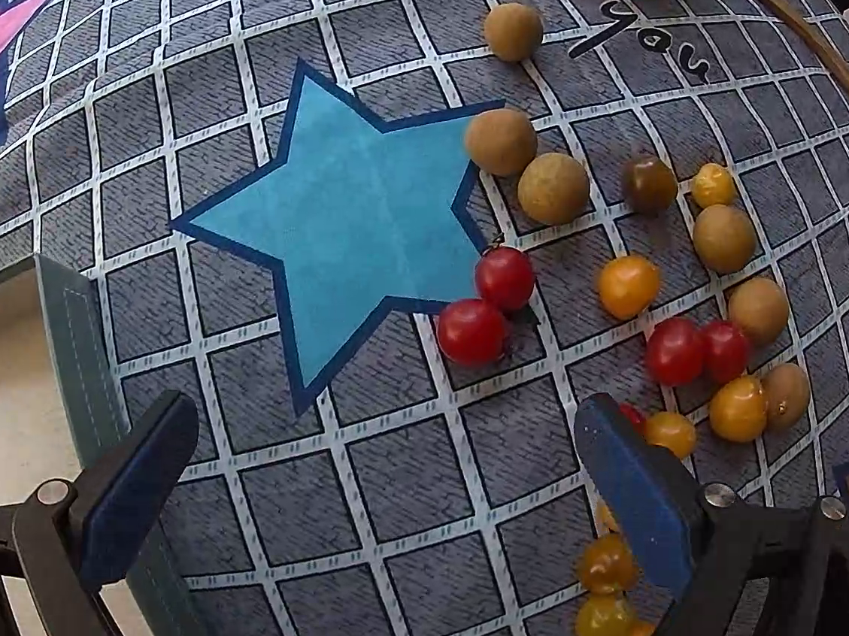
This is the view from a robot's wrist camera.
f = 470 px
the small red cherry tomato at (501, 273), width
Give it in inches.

0.8 inches.

